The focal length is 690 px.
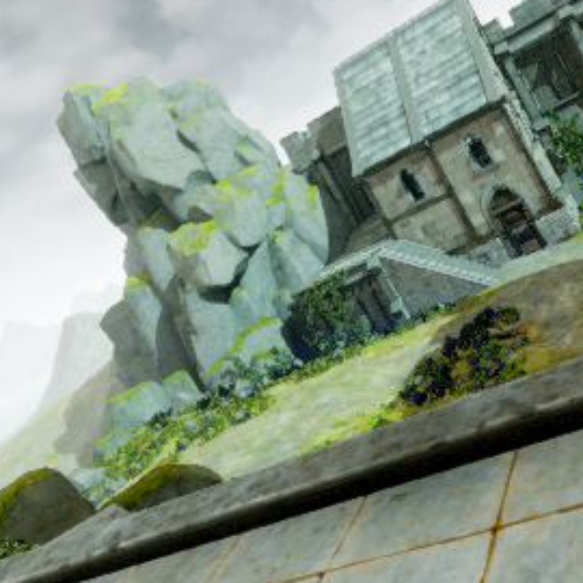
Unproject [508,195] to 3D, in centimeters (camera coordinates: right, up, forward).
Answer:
(1070, 480, 3262)

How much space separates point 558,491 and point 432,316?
93.8 ft

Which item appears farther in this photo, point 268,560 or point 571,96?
point 571,96

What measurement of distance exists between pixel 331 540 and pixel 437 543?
41.2 inches

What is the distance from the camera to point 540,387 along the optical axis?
4.98 meters

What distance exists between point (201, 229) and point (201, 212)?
1068 mm

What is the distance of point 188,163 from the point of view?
136ft

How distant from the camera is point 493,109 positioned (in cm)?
3115

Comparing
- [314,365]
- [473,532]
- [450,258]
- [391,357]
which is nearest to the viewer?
[473,532]

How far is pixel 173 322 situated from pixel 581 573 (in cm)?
4180

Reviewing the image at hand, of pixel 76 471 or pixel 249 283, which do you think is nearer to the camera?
pixel 76 471

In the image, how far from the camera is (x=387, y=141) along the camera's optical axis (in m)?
34.8

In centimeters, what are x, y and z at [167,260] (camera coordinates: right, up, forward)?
(-730, 225, 4323)

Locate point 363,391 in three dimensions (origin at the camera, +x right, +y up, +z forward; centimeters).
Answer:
(298, -372, 2806)

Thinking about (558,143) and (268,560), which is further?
(558,143)

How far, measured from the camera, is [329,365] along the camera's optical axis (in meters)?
31.2

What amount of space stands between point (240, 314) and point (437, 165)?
13.7m

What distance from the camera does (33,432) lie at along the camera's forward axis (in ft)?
255

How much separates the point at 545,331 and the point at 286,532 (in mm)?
19572

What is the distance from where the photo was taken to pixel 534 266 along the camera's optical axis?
102ft

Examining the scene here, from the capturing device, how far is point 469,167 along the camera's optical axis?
1298 inches

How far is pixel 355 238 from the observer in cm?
4033

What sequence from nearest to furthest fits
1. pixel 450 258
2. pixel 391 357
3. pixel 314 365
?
1. pixel 391 357
2. pixel 314 365
3. pixel 450 258
